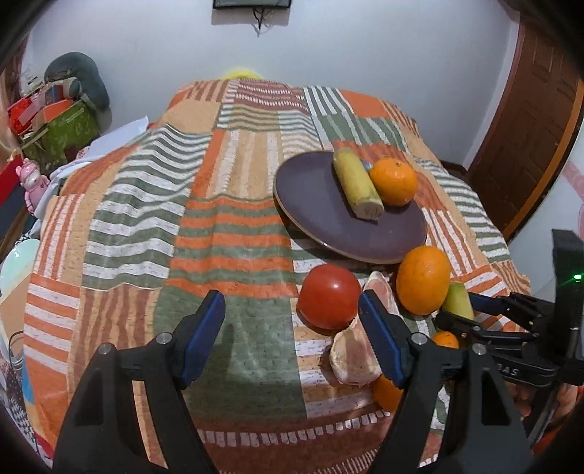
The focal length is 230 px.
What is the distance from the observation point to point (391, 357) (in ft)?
0.21

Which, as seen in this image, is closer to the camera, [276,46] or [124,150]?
[124,150]

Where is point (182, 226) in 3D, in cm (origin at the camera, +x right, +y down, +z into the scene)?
(-11.1, -0.9, 20.6)

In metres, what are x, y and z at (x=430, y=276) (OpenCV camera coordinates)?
(0.110, 0.033, 0.153)

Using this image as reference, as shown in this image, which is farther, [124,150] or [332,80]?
[332,80]

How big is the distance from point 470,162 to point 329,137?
6.964 ft

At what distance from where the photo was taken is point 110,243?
177 millimetres

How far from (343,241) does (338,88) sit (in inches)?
51.86

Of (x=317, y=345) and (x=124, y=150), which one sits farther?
(x=124, y=150)

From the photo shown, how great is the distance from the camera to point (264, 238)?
0.693 ft

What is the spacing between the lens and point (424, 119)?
4.400ft

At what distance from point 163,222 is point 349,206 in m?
0.21

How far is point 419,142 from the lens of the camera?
48.4cm

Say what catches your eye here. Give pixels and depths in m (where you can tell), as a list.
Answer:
- peeled pomelo segment [356,346]: 0.128 m
- pink toy [33,178]
- mandarin [394,180]: 0.242 m
- wooden door [533,138]
- striped cloth [190,233]: 0.204 m
- dark purple plate [321,204]: 0.251 m

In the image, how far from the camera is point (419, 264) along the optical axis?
16.2cm

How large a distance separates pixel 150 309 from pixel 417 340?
0.17 metres

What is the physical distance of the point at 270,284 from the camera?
0.598 ft

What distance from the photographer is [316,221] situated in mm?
231
